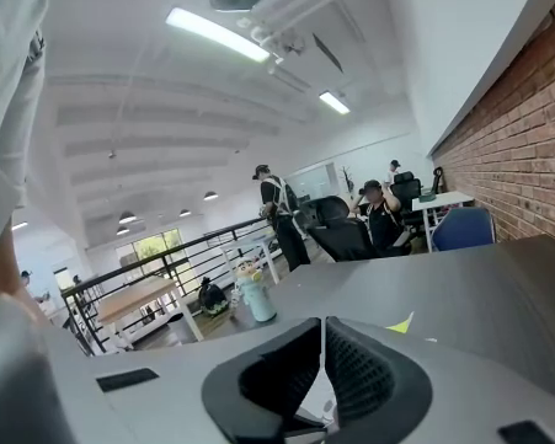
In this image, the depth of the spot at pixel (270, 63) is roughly 1981 millimeters.
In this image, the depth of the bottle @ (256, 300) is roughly 606 millimeters.
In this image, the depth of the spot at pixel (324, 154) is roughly 5114 millimeters.
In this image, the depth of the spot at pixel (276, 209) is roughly 2661 millimeters.
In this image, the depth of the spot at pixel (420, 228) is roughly 2503 millimeters.
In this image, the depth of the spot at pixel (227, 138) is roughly 5484 millimeters.
